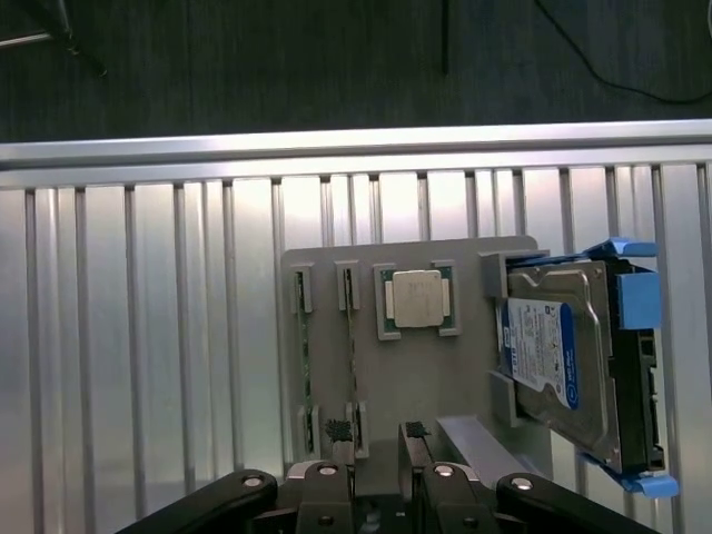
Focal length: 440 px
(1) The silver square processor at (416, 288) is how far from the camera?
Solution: About 336 millimeters
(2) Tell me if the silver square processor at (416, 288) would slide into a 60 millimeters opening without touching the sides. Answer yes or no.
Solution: Yes
